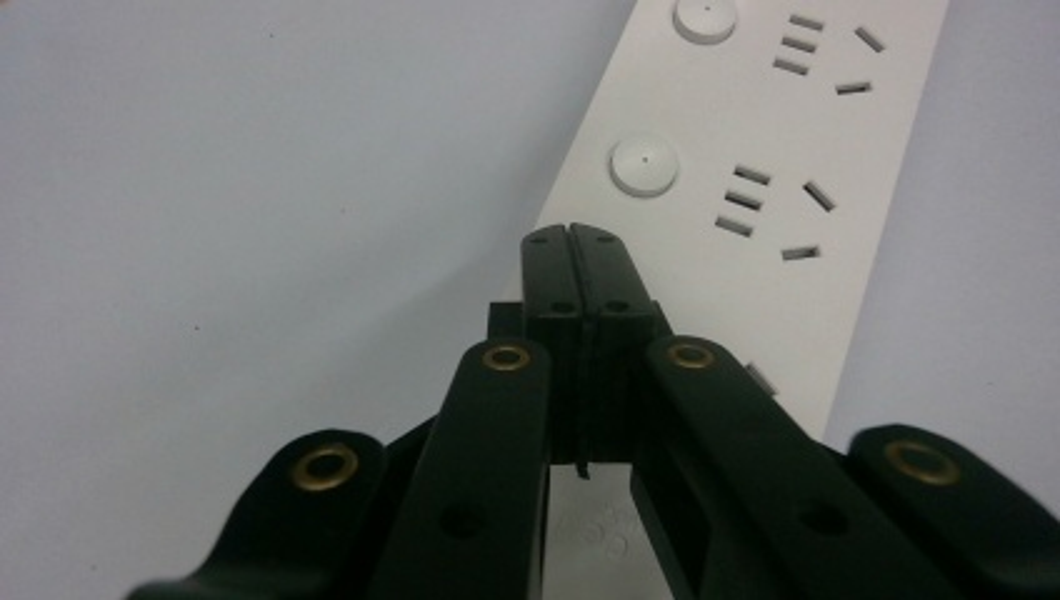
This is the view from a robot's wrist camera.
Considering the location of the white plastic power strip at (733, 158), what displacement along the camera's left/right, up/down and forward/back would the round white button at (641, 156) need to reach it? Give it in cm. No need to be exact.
2 to the right, 0 down, 0 forward
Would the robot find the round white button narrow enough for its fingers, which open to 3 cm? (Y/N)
Y
